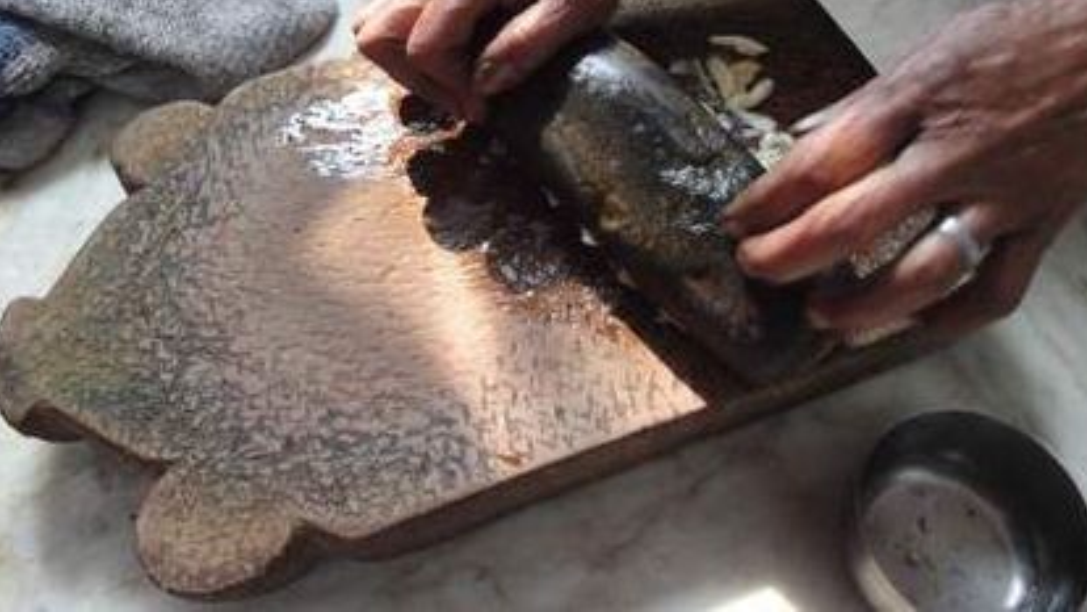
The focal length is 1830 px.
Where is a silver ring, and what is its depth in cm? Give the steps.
Pixel: (964, 248)
Edge pixels: (951, 216), (972, 277)
Size in the image = √((972 - 951)² + (277 - 216)²) = 65 px
True size ≈ 2.0 cm
Depth = focal length × true size / size in the image = 1830 × 2.0 / 65 = 56.3 cm
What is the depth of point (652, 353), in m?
0.634
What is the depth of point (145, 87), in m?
0.770
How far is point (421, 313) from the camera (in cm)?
64.6
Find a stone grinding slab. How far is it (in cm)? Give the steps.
Pixel: (384, 311)
Edge pixels: (22, 429), (865, 74)
Size in the image = √((865 - 22)² + (429 - 74)²) = 915 px
True size ≈ 31.9 cm
Depth = focal length × true size / size in the image = 1830 × 31.9 / 915 = 63.8 cm
